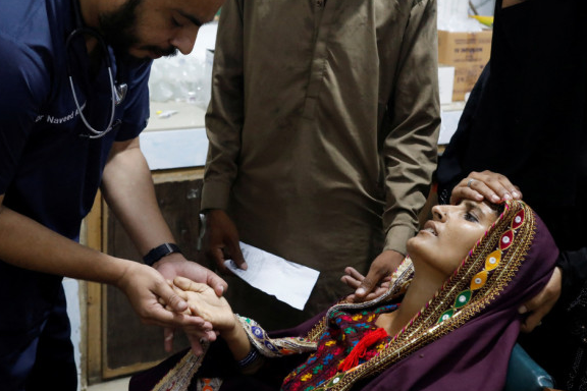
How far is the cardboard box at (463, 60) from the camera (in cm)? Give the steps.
Endpoints: (461, 32), (461, 101)
Real size: about 34.6 cm
Size in pixels = 101 - 32 = 69 px
Focal length: about 720 px
Distance = focal length * real size / size in pixels = 720 * 34.6 / 69 = 361.0 cm
